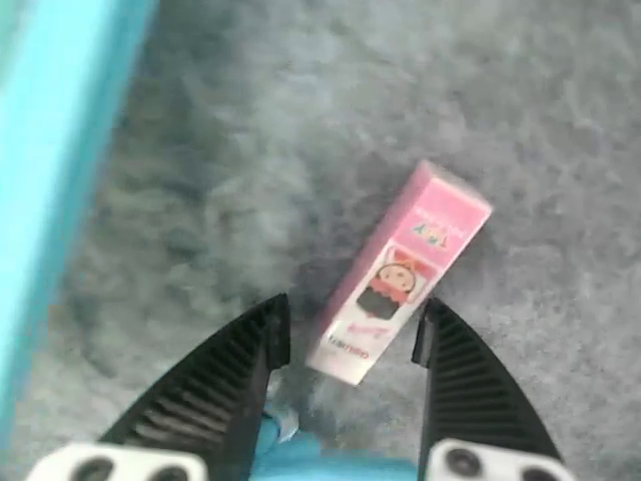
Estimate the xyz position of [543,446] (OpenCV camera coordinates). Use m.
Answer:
(0.037, 0.036, 0.079)

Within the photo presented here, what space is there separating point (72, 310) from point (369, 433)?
100 mm

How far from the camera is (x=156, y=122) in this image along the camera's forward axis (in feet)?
0.366

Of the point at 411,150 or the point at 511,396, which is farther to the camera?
the point at 411,150

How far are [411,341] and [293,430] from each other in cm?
4.8

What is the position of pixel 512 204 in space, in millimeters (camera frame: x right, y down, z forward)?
(49, -10, 121)

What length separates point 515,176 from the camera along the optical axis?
118mm

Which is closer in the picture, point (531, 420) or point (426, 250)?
point (531, 420)

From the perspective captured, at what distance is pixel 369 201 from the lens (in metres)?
0.119

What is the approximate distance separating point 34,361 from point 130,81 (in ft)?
0.304

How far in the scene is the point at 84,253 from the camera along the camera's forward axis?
12.5 centimetres

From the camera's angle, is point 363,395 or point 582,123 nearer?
point 582,123

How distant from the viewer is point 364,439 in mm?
151

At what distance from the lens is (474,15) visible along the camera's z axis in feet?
0.343

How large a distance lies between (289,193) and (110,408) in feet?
0.309

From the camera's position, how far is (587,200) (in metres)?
0.121

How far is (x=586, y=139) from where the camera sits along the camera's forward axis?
11.5 cm

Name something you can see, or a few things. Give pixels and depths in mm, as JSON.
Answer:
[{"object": "pink eraser box", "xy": [400, 276], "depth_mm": 110}]
